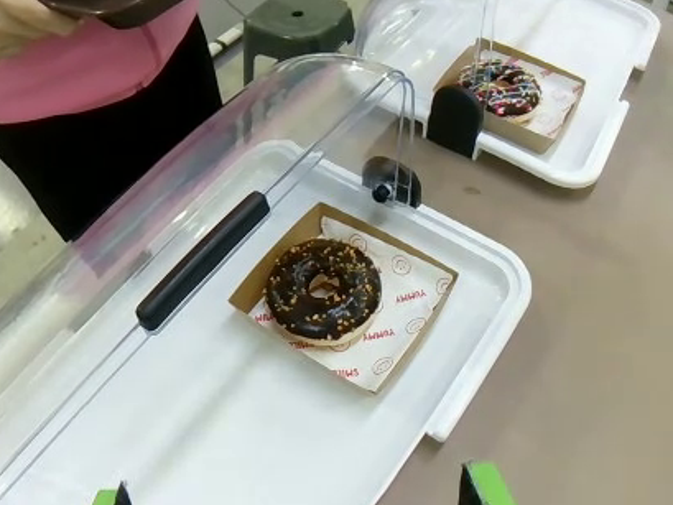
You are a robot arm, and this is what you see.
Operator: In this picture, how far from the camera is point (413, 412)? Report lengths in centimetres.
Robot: 43.9
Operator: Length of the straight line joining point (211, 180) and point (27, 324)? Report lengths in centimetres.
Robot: 13.3
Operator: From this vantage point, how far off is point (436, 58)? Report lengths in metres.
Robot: 0.666
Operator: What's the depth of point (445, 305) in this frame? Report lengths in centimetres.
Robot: 48.9
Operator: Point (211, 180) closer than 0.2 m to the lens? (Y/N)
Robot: N
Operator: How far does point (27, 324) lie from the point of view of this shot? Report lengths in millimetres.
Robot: 292
